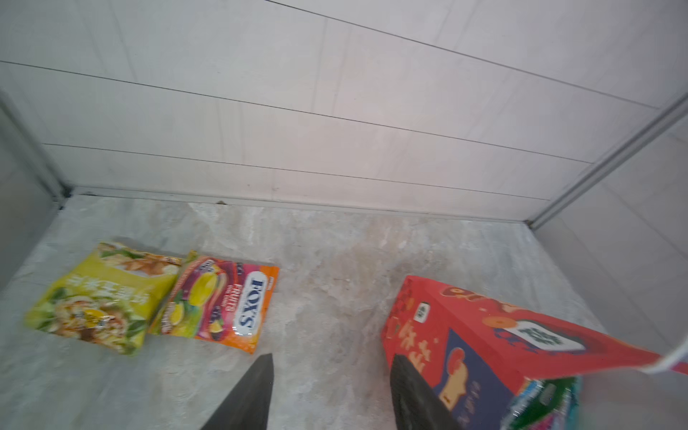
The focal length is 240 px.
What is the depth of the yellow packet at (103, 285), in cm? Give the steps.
True span ≈ 13.6 cm
Edge pixels: (88, 341), (116, 243)
Apparent span = √((116 - 88)² + (341 - 243)²) = 102 px
Depth = focal length × true span / apparent span = 240 × 13.6 / 102 = 32.0 cm
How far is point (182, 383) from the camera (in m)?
0.32
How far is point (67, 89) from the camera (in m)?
0.38
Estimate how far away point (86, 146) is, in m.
0.44
